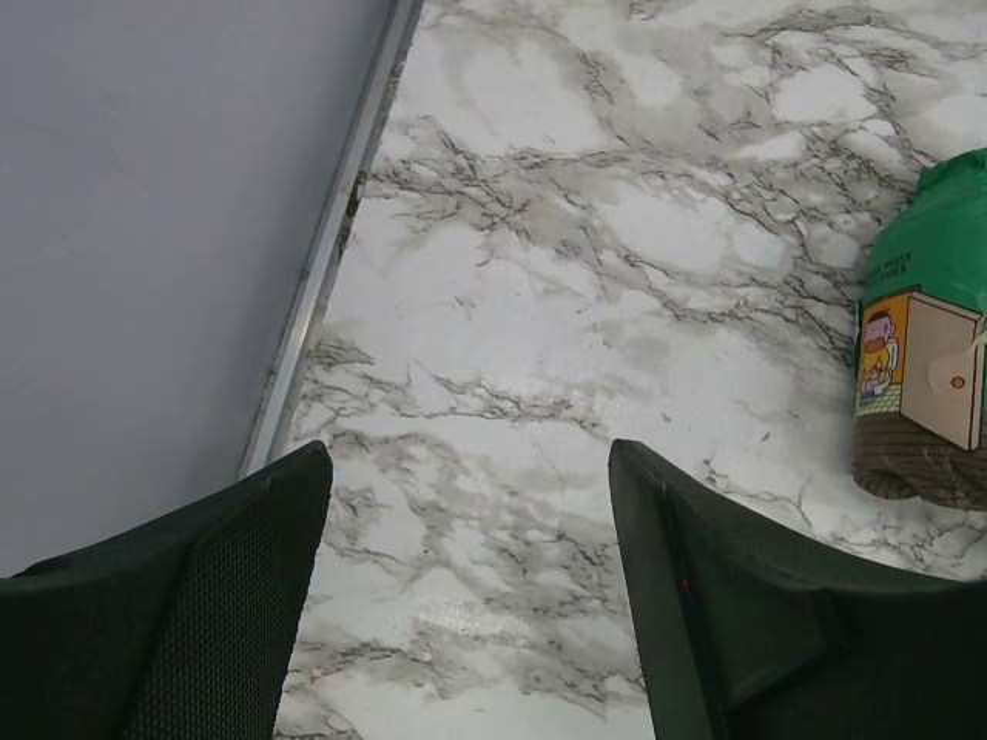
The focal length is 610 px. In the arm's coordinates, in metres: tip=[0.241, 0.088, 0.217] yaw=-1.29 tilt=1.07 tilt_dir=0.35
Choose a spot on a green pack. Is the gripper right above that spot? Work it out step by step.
Green pack: at (919, 438)
Spot straight below the gripper: (529, 478)
Offset right in the image: about 0.174 m
Offset up in the image: about 0.012 m
Image right, in the arm's axes = (cos(yaw), sin(yaw)) = (cos(-1.29), sin(-1.29)) = (0.277, -0.961)
Image up, in the arm's axes = (-sin(yaw), cos(yaw)) = (0.961, 0.277)
Move = offset right * image right + offset up * image up = 0.174 * (0.277, -0.961) + 0.012 * (0.961, 0.277) = (0.060, -0.164) m
Target = tip + move = (0.241, 0.088) + (0.060, -0.164) = (0.301, -0.076) m
Distance to move = sqrt(0.060^2 + (-0.164)^2) = 0.175 m
Lined up (within 0.02 m)? 0.175 >= 0.02, so no
